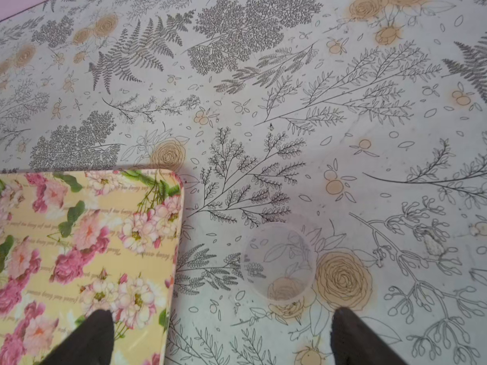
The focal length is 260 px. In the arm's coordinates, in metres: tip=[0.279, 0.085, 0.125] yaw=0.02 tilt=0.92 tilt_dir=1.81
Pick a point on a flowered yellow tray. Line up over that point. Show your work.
Flowered yellow tray: at (43, 271)
Going straight down, the gripper lands at: (265, 316)
Error right in the image: about -0.215 m
Error up in the image: about 0.033 m
Image right, in the arm's axes = (cos(yaw), sin(yaw)) = (cos(0.02), sin(0.02)) = (1.000, 0.020)
Image up, in the arm's axes = (-sin(yaw), cos(yaw)) = (-0.020, 1.000)
Move = error right * image right + error up * image up = -0.215 * (1.000, 0.020) + 0.033 * (-0.020, 1.000) = (-0.216, 0.029) m
New position = tip + move = (0.279, 0.085) + (-0.216, 0.029) = (0.063, 0.114) m
Distance to move = sqrt((-0.216)^2 + 0.029^2) = 0.218 m
Lined up to begin with (within 0.02 m)? 0.218 >= 0.02, so no
